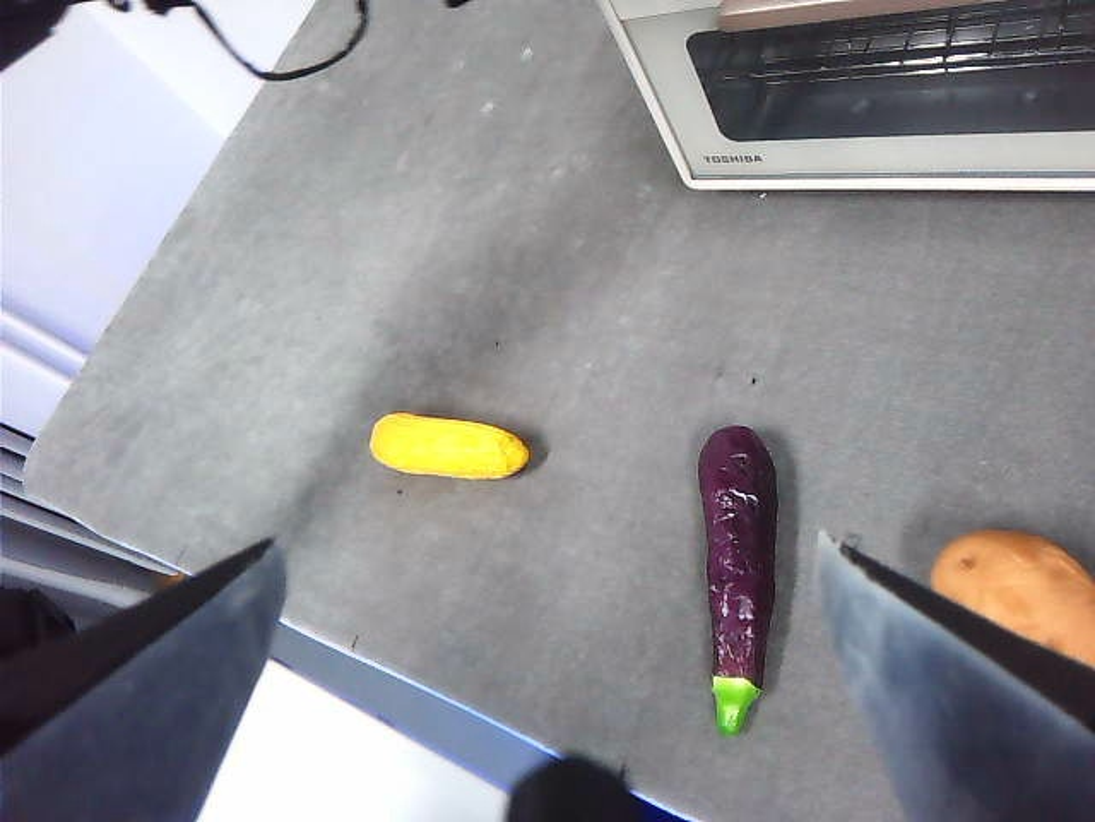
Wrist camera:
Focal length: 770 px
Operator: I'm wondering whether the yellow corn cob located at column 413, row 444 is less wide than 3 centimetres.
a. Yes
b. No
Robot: b.
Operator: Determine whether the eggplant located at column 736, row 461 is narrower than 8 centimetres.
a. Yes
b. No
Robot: a.
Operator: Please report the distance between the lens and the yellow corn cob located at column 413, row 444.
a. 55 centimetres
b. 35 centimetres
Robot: a.
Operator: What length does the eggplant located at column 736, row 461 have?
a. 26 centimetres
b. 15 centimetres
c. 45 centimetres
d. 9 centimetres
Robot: b.
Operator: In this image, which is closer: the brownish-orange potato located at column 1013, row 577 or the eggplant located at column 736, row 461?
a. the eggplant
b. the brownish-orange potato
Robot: b.
